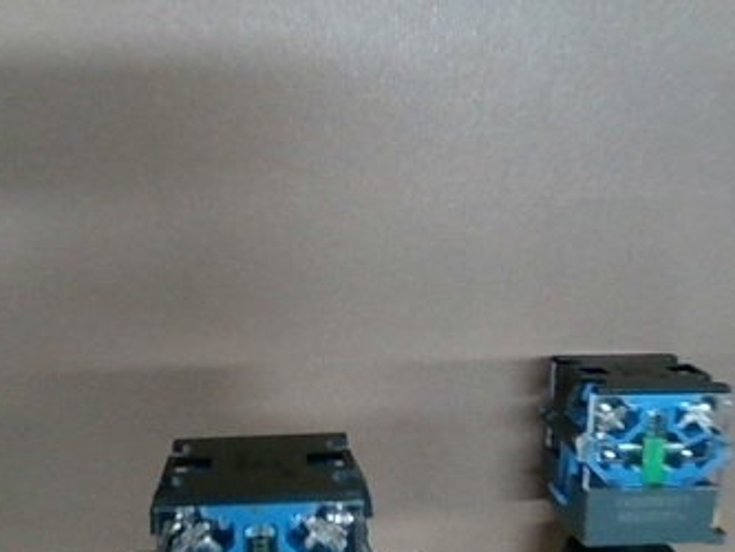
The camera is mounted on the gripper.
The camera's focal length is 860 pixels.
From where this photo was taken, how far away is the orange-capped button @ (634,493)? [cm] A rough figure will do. 19
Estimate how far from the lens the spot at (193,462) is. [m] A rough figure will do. 0.15
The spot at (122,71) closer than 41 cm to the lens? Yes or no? yes
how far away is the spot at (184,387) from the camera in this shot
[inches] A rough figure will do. 8
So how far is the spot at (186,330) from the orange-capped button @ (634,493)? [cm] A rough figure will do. 11
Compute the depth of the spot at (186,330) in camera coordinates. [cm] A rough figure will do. 20
